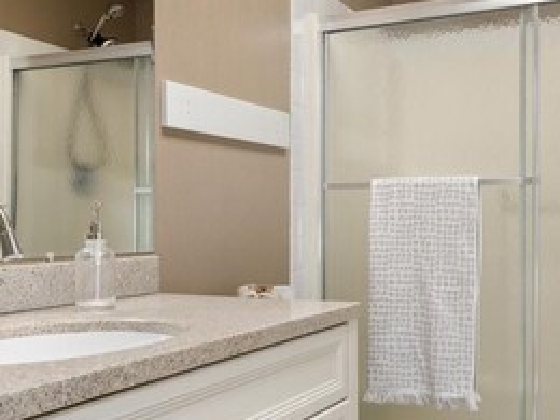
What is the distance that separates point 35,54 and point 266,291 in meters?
0.85

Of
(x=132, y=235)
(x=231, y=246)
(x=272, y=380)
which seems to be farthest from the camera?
(x=231, y=246)

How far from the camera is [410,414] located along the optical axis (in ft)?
7.95

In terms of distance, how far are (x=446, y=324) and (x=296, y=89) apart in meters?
0.92

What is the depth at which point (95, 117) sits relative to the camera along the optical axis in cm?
171

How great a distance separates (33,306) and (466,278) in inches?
48.4

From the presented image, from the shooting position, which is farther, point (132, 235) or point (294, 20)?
point (294, 20)

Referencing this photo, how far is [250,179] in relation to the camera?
2.22 meters

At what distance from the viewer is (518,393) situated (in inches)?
86.9

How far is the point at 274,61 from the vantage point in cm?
233

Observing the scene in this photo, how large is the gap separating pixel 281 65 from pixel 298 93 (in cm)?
14

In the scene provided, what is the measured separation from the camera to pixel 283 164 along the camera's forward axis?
2395mm

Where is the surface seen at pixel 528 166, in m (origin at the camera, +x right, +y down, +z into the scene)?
(0.77, -0.13, 2.16)

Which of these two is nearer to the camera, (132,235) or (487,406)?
(132,235)

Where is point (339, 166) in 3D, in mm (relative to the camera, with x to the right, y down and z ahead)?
(212, -152, 2508)

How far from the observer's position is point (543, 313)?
2157 millimetres

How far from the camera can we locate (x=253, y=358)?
3.94 feet

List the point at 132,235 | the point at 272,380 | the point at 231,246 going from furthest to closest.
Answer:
1. the point at 231,246
2. the point at 132,235
3. the point at 272,380

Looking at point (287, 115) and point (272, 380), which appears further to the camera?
point (287, 115)

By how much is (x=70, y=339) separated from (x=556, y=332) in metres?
1.44

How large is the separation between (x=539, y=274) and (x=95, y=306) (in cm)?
131

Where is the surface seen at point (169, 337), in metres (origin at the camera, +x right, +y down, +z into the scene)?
(-0.17, 0.20, 1.22)

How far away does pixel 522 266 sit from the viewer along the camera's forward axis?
2187 millimetres
